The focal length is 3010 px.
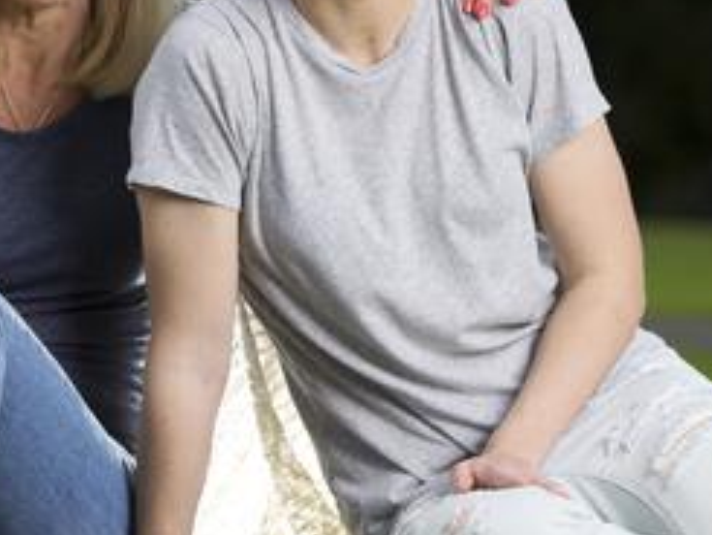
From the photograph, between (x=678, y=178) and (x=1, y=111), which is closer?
(x=1, y=111)

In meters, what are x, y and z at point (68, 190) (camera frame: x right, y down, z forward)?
(-0.47, -0.13, 4.96)

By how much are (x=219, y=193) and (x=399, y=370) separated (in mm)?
389

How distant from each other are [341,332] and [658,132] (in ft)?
124

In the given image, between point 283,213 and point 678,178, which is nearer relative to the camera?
point 283,213

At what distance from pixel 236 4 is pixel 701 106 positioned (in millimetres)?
37719

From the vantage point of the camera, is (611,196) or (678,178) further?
(678,178)

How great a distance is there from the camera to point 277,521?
5.32m

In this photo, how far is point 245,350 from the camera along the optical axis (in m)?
5.02

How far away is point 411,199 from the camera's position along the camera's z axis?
4.56 m

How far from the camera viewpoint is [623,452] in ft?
15.2

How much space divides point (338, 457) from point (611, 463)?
44 cm

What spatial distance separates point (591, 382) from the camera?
4574 millimetres

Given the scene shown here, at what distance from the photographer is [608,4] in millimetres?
40925

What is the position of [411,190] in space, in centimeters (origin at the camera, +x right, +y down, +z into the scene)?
(8, -12, 456)

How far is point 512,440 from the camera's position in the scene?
14.8 feet

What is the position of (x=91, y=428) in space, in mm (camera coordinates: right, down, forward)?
(-413, 252, 4724)

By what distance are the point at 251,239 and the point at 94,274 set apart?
1.75 ft

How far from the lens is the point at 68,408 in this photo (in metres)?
4.66

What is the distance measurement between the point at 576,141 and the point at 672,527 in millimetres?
612

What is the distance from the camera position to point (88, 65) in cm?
501
